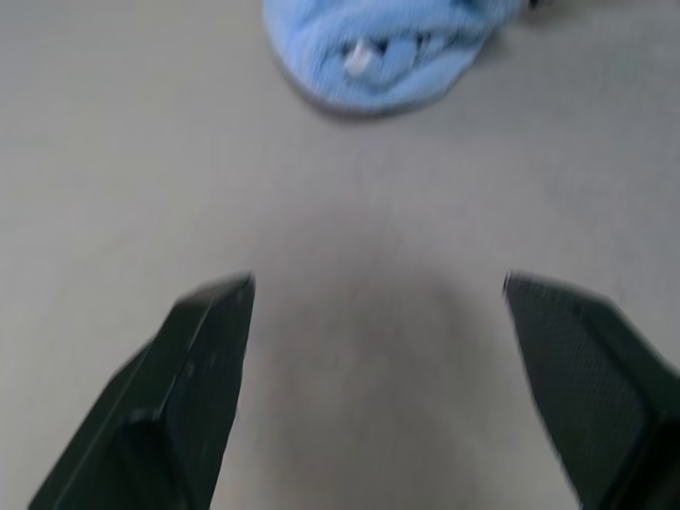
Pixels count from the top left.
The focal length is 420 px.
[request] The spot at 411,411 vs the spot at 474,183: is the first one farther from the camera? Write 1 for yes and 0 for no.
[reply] 0
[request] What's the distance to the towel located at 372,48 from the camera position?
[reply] I'd say 19.9 cm.
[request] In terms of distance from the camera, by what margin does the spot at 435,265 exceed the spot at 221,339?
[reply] It's 9.8 cm deeper.
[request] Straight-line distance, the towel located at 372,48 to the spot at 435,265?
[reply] Around 10.9 cm, point to point.
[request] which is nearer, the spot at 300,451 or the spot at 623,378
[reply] The spot at 623,378 is closer.
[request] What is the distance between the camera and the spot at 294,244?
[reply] Depth: 18.7 cm.
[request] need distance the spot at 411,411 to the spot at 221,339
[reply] Just about 8.9 cm.
